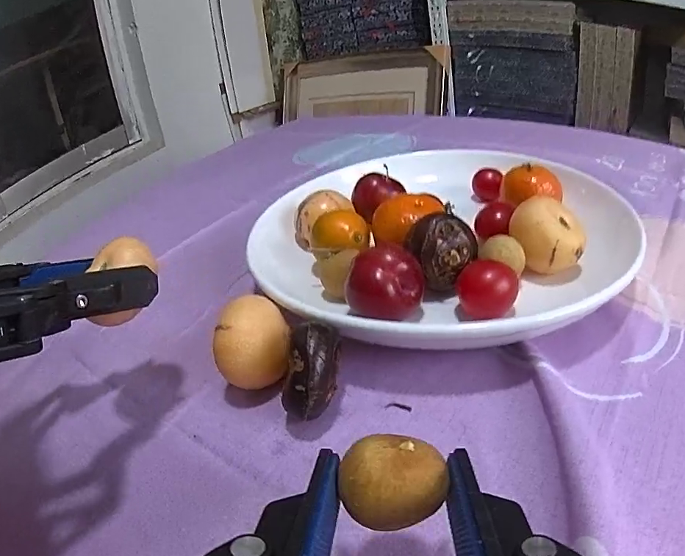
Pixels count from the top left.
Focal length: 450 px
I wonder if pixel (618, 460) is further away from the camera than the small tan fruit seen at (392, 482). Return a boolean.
True
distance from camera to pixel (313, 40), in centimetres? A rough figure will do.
164 centimetres
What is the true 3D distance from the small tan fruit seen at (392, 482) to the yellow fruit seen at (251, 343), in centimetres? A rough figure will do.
12 centimetres
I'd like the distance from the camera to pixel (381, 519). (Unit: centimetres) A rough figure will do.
10 centimetres
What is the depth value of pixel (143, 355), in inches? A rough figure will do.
11 inches
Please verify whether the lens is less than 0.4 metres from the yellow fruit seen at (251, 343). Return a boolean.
True
